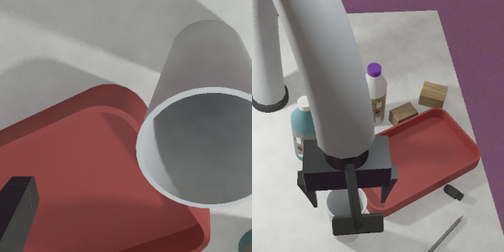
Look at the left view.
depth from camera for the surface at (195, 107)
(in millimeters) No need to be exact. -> 299 millimetres.
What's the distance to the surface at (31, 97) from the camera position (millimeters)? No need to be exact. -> 349 millimetres.
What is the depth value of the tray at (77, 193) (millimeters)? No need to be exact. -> 396 millimetres.
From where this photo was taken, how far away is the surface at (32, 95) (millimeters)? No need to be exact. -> 347 millimetres.
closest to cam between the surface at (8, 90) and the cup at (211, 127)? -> The cup at (211, 127).
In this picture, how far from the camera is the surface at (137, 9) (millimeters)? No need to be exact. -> 298 millimetres.
